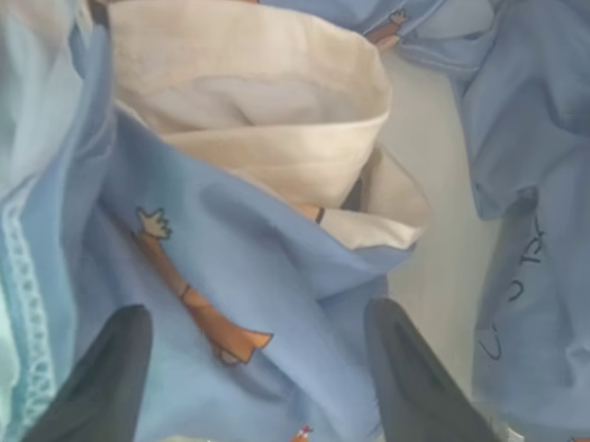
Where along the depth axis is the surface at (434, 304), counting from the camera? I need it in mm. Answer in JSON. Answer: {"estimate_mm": 185}
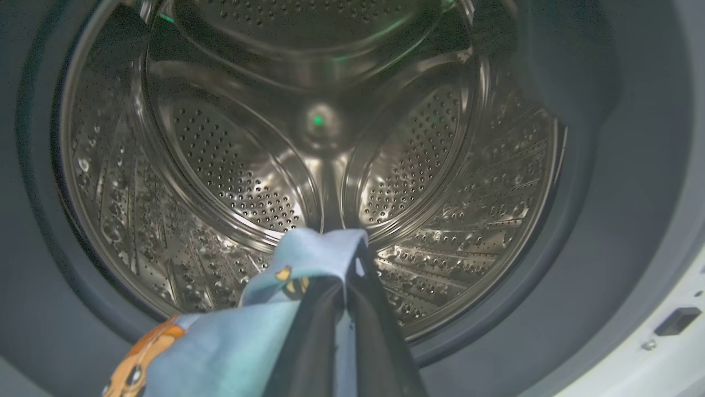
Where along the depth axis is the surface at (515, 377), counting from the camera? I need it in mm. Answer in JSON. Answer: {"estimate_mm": 168}
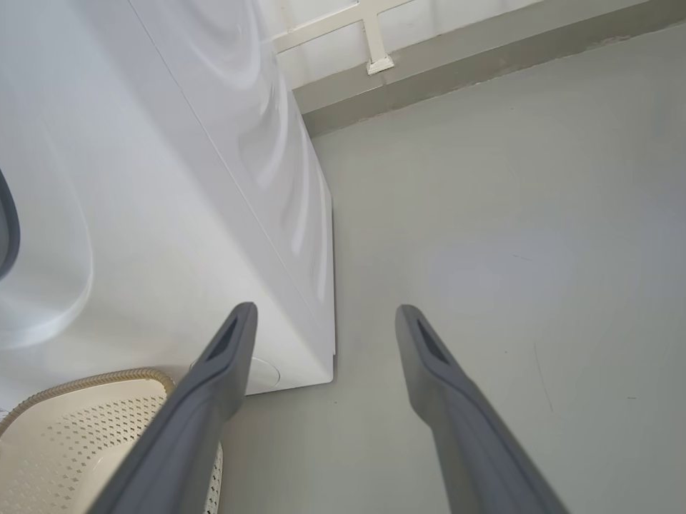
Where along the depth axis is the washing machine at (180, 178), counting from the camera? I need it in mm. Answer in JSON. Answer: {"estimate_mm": 223}
